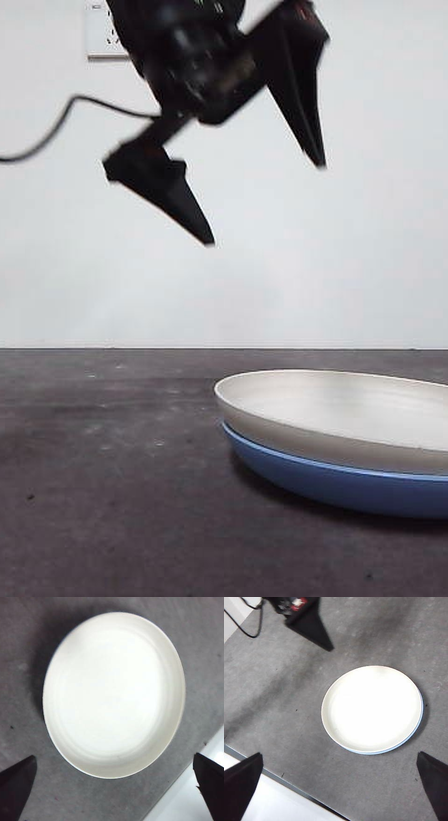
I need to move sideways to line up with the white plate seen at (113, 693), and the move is 0.004 m to the left.
